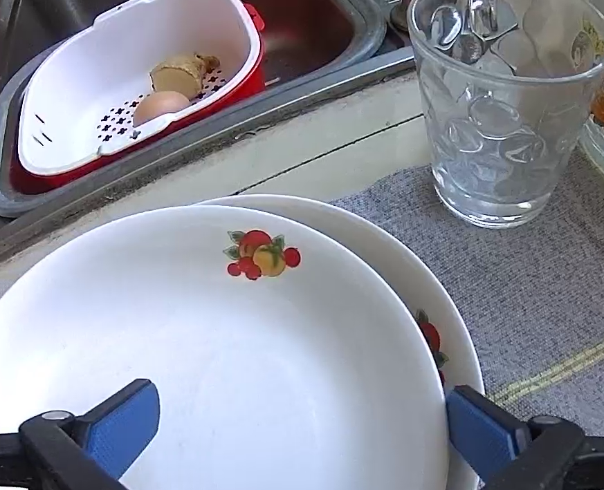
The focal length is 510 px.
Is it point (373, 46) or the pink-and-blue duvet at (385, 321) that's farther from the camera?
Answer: No pink-and-blue duvet in view, so I can't say.
Where in the image do you see the top plate, and how far from the camera (in cm)?
Answer: (218, 370), 16 centimeters
At what distance from the camera does point (114, 262) appear? No need to be exact.
Answer: 16 centimeters
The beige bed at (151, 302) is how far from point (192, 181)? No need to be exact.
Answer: No beige bed in view, so I can't say.
Estimate the camera's range to point (53, 403). No need to be exact.
Answer: 15 centimeters
